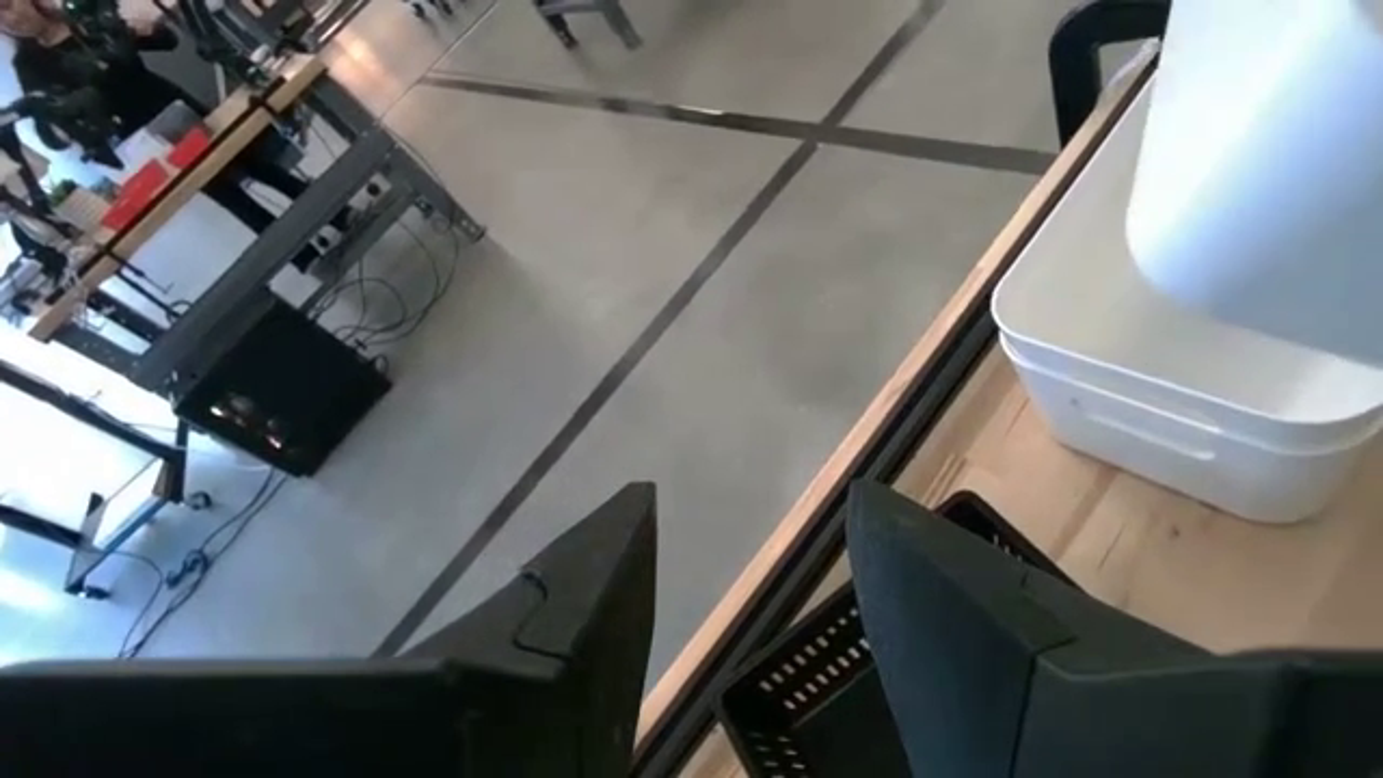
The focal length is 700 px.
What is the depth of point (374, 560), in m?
2.132
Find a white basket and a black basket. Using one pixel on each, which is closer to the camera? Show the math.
White basket: pixel (1226, 411), depth ≈ 25.2 cm
Black basket: pixel (804, 714), depth ≈ 35.7 cm
Compare the depths: 25.2 < 35.7
Closer to the camera: white basket
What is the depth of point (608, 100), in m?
3.169
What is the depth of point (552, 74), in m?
3.656
